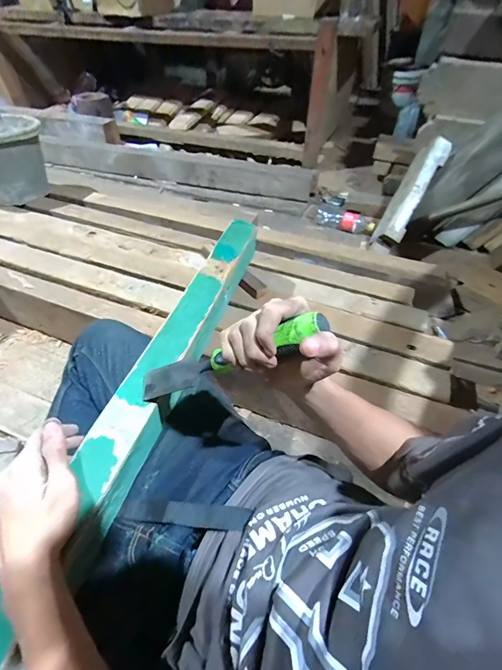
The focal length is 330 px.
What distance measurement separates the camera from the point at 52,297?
76.0 cm

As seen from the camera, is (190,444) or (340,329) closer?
(190,444)

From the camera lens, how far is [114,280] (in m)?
0.803

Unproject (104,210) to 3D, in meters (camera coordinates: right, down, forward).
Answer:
(-0.476, -0.407, 1.074)

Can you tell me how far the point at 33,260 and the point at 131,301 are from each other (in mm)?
351

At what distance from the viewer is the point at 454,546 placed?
8.24 inches

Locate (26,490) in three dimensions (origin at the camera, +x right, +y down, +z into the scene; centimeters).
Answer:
(-19.9, 13.8, 29.2)

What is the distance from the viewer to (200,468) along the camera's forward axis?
0.461 m

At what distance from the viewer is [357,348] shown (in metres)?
0.664

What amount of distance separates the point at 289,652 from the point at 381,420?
0.751 ft

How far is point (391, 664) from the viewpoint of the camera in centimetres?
19.6

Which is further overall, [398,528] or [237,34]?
[237,34]

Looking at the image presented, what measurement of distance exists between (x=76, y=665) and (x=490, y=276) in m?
1.054

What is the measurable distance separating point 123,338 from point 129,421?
23.6 cm

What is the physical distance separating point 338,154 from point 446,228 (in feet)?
3.509

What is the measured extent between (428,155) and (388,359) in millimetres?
761

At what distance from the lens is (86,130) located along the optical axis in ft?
5.566

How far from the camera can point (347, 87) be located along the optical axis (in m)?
2.070

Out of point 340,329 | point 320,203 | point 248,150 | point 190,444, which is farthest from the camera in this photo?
point 248,150

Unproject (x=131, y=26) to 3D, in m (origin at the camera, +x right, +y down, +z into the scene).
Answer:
(-0.599, -1.549, 1.657)

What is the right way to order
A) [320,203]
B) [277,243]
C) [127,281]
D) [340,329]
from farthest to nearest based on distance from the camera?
[320,203] > [277,243] > [127,281] > [340,329]

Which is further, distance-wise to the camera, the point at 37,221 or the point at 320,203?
the point at 320,203

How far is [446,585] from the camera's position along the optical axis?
196 millimetres
